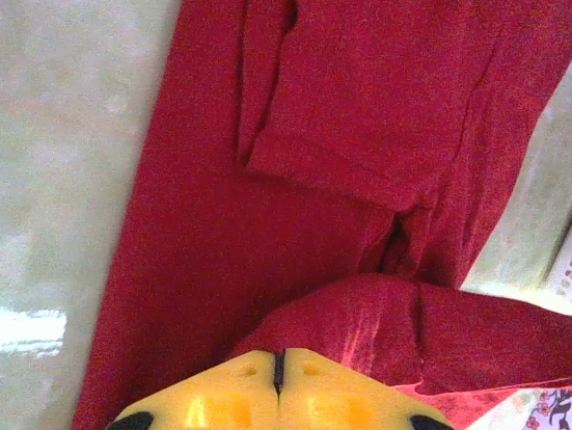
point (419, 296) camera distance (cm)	21.6
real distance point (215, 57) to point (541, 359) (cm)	21.8
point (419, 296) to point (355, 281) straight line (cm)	4.3
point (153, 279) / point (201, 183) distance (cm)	3.8
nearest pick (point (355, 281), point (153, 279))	point (153, 279)
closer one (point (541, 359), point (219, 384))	point (219, 384)
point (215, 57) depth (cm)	12.9
